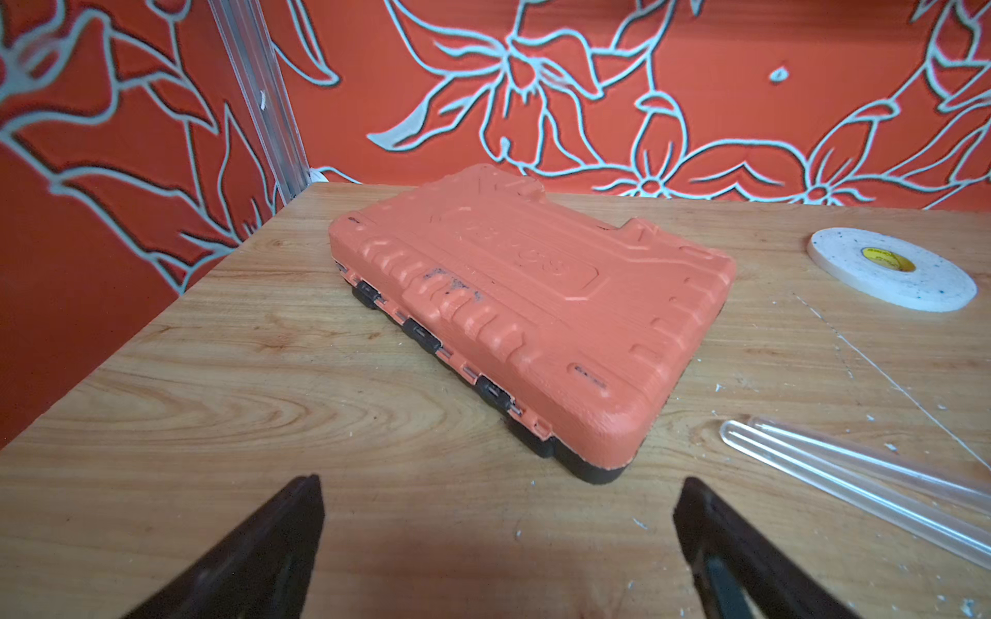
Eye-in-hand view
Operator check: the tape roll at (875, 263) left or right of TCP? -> Right.
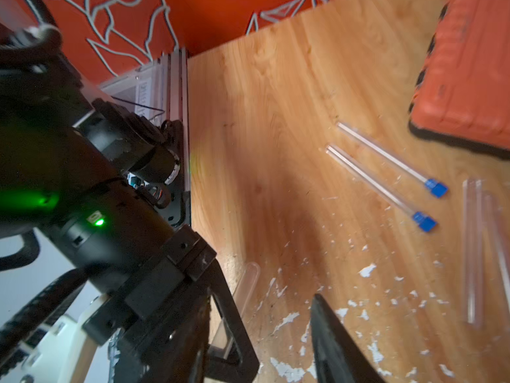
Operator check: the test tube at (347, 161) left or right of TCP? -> Right.
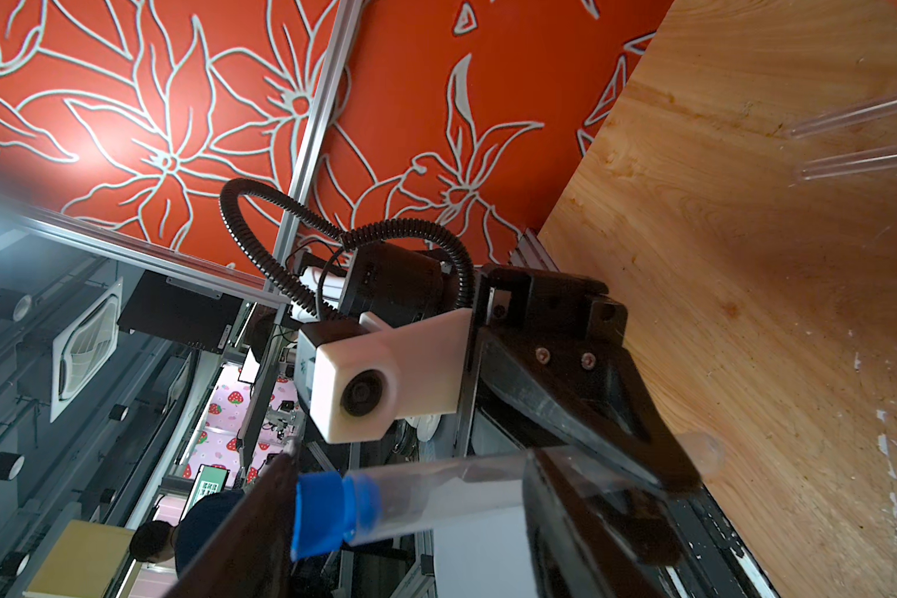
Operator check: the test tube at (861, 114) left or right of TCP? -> Right.
